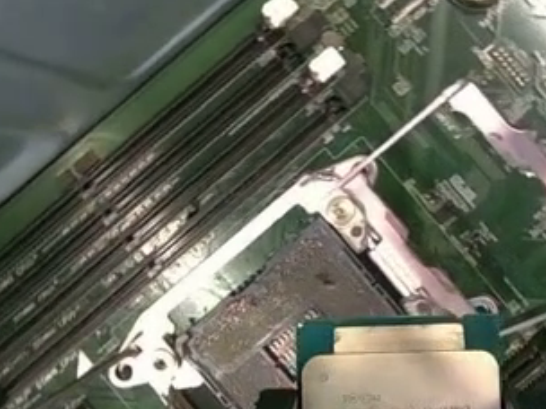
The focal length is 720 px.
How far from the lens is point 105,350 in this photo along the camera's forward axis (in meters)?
0.227

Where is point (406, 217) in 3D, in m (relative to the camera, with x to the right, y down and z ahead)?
(0.040, 0.004, 0.214)

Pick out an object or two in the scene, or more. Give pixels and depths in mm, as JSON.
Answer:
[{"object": "cpu cover", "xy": [543, 169], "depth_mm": 207}]

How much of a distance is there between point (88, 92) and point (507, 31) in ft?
0.403

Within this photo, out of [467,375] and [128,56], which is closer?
[467,375]

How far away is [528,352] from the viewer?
0.679 ft

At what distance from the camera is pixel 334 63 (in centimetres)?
19.5

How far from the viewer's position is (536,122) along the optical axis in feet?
0.679

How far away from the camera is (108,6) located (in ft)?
0.537

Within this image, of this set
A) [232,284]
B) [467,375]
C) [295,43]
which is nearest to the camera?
[467,375]

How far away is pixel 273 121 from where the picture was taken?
0.212 meters

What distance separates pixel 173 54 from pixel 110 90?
22 millimetres

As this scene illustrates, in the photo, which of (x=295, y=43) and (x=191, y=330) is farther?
(x=191, y=330)

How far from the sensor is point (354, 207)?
210mm

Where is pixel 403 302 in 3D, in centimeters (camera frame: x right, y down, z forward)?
(3.9, 2.9, 21.2)

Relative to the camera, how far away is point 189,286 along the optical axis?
222 mm

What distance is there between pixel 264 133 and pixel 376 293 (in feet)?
0.189

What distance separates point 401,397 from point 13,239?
0.132 m
